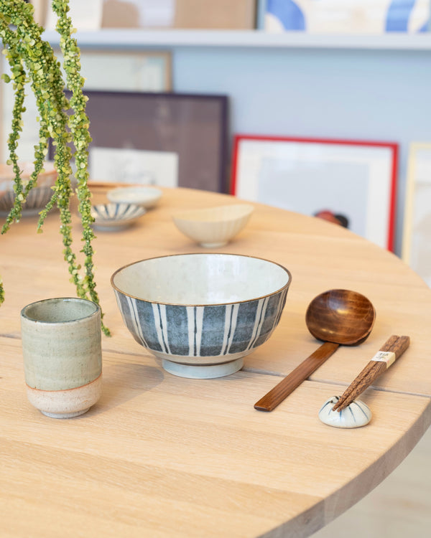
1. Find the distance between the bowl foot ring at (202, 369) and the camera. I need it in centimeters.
Maybe 86.9 cm.
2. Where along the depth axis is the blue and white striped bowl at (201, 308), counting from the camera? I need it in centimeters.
About 82.1 cm from the camera.
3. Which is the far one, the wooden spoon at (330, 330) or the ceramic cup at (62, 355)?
I'd go with the wooden spoon.
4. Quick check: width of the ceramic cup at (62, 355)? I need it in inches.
2.3 in or so.
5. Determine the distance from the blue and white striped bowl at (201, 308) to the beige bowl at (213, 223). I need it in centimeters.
It comes to 42.6 cm.
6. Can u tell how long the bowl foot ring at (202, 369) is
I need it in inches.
Roughly 2.6 in.
